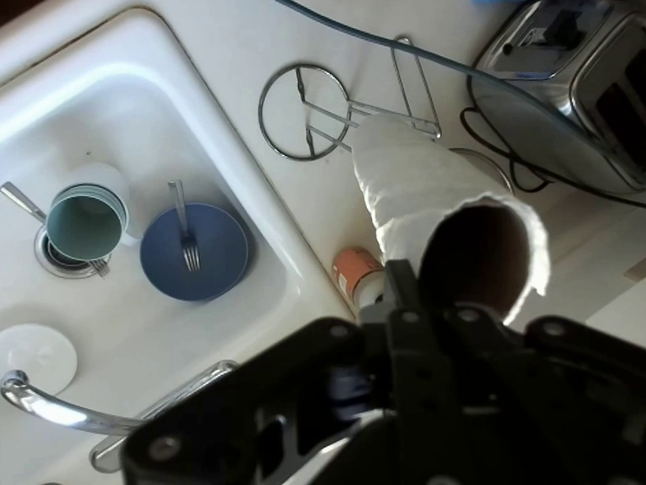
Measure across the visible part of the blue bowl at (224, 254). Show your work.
Physical size ≈ 17.0 cm
Edge pixels: (140, 252), (248, 252)
Apparent size = 248 - 140 = 108 px
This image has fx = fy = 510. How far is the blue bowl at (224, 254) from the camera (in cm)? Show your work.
Depth = focal length × physical size / apparent size = 510 × 17.0 / 108 = 80.3 cm
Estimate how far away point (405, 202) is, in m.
0.182
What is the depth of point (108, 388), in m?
0.865
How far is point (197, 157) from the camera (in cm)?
81.3
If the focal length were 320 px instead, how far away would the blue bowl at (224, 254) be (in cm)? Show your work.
Depth = focal length × physical size / apparent size = 320 × 17.0 / 108 = 50.4 cm
